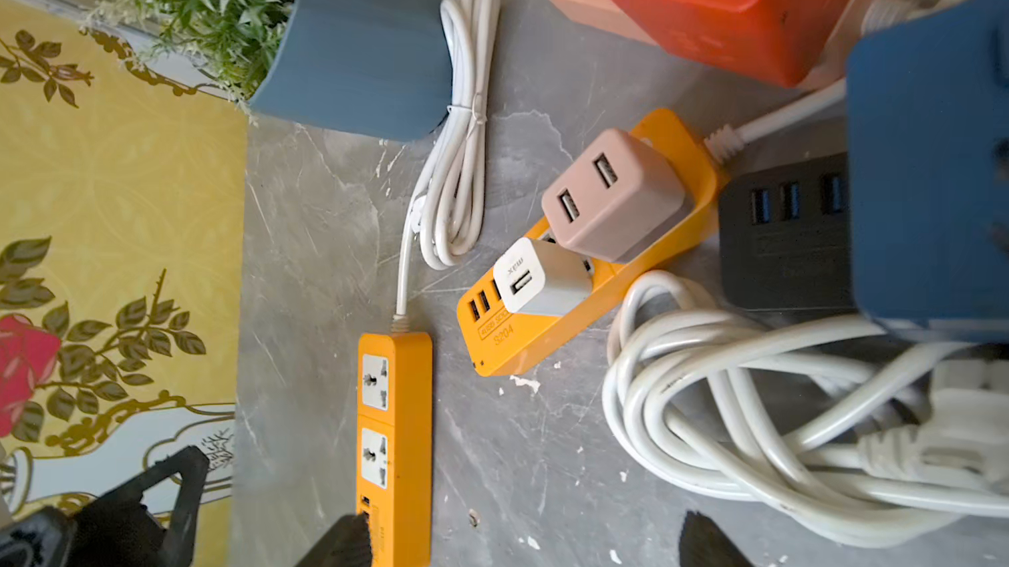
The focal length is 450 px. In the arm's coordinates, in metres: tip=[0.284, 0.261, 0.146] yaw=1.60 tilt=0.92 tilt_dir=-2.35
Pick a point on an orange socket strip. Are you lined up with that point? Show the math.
Orange socket strip: pixel (512, 340)
Going straight down, the gripper lands at: (697, 460)
Gap right in the picture ≈ -0.095 m
Gap up in the picture ≈ 0.043 m
Picture right, in the arm's axes = (cos(yaw), sin(yaw)) = (cos(1.60), sin(1.60)) = (-0.029, 1.000)
Picture up, in the arm's axes = (-sin(yaw), cos(yaw)) = (-1.000, -0.029)
Move = gap right · picture right + gap up · picture up = -0.095 · (-0.029, 1.000) + 0.043 · (-1.000, -0.029) = (-0.040, -0.096) m
Goal = tip + move = (0.284, 0.261) + (-0.040, -0.096) = (0.244, 0.165) m
Length of the move = √((-0.040)² + (-0.096)²) = 0.104 m
Lined up (within 0.02 m)? 0.104 ≥ 0.02, so no
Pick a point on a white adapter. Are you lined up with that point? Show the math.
White adapter: pixel (538, 271)
Going straight down, the gripper lands at: (697, 460)
Gap right in the picture ≈ -0.051 m
Gap up in the picture ≈ 0.069 m
Picture right, in the arm's axes = (cos(yaw), sin(yaw)) = (cos(1.60), sin(1.60)) = (-0.029, 1.000)
Picture up, in the arm's axes = (-sin(yaw), cos(yaw)) = (-1.000, -0.029)
Move = gap right · picture right + gap up · picture up = -0.051 · (-0.029, 1.000) + 0.069 · (-1.000, -0.029) = (-0.068, -0.053) m
Goal = tip + move = (0.284, 0.261) + (-0.068, -0.053) = (0.216, 0.208) m
Length of the move = √((-0.068)² + (-0.053)²) = 0.086 m
Lined up (within 0.02 m)? 0.086 ≥ 0.02, so no
